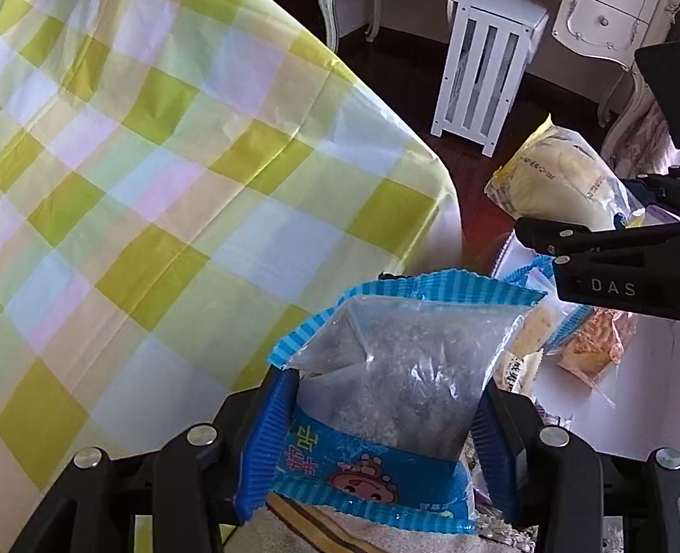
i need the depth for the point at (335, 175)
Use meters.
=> 0.267
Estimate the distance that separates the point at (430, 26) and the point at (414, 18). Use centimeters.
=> 8.3
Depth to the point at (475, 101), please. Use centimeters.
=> 109.8
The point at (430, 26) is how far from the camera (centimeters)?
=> 153.3
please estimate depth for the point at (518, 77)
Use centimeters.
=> 96.1
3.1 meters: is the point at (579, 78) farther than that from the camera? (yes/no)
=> no
